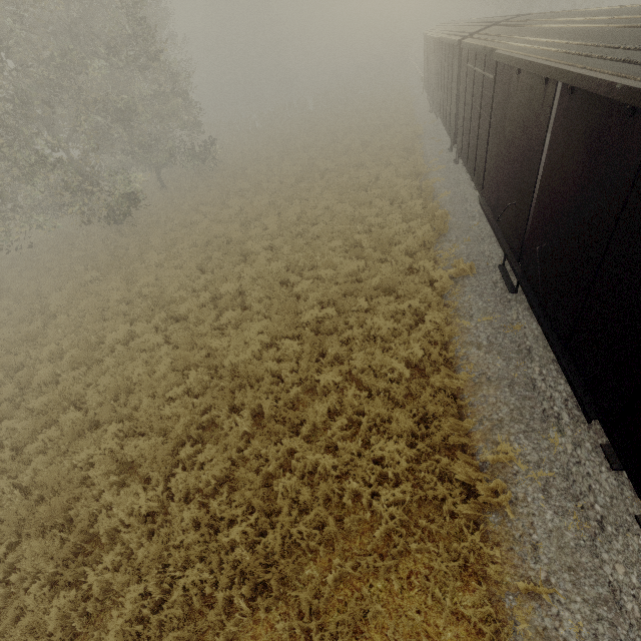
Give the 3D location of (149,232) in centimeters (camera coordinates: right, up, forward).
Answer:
(-971, 498, 1822)

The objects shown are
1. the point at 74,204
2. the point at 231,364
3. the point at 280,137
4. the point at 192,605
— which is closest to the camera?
the point at 192,605

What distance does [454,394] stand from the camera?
707 centimetres

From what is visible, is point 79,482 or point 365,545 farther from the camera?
point 79,482

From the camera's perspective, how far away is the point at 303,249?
12.9 meters

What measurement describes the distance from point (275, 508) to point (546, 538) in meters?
4.40

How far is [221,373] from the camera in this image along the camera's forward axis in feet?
28.7

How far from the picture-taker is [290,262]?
506 inches

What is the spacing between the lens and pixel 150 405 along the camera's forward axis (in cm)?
806

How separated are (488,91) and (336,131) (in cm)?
2217

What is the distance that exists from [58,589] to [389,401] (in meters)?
7.07

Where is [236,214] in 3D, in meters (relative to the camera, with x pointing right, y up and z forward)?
(-4.74, 5.99, 18.17)

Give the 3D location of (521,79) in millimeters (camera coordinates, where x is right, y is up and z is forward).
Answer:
(3987, 4782, 6363)

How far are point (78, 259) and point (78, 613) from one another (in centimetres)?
1737

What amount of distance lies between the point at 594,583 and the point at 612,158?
17.4ft

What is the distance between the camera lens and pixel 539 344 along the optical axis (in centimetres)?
690

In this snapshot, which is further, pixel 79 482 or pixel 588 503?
pixel 79 482

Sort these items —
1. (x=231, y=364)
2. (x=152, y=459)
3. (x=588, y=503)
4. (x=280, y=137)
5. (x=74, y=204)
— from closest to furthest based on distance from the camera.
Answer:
(x=588, y=503), (x=152, y=459), (x=231, y=364), (x=74, y=204), (x=280, y=137)

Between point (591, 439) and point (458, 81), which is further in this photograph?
point (458, 81)

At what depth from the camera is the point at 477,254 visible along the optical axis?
32.9 ft

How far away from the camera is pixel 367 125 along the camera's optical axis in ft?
89.1
